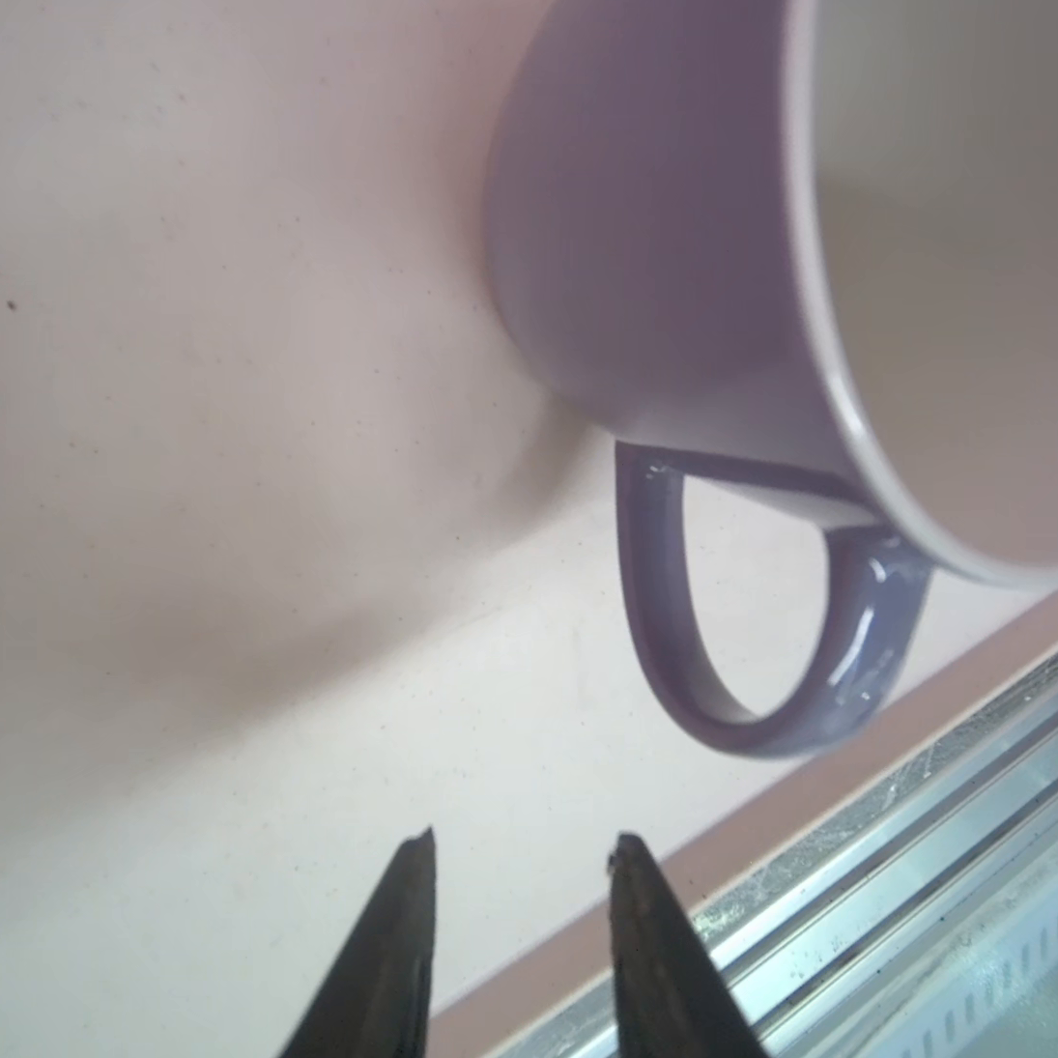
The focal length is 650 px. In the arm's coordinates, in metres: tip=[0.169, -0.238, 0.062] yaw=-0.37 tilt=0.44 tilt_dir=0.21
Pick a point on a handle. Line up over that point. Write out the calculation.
Handle: pixel (663, 623)
Where the gripper would land: (430, 697)
Offset right in the image ~ 0.026 m
Offset up in the image ~ 0.029 m
Image right, in the arm's axes = (cos(yaw), sin(yaw)) = (cos(-0.37), sin(-0.37)) = (0.932, -0.362)
Image up, in the arm's axes = (-sin(yaw), cos(yaw)) = (0.362, 0.932)
Move = offset right * image right + offset up * image up = 0.026 * (0.932, -0.362) + 0.029 * (0.362, 0.932) = (0.035, 0.018) m
Target = tip + move = (0.169, -0.238) + (0.035, 0.018) = (0.204, -0.220) m
Length of the move = sqrt(0.035**2 + 0.018**2) = 0.039 m
Lined up already (within 0.02 m)? 0.039 >= 0.02, so no
